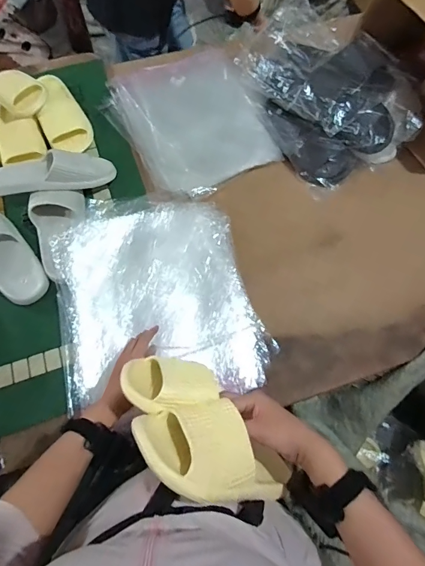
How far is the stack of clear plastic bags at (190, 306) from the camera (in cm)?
70.5
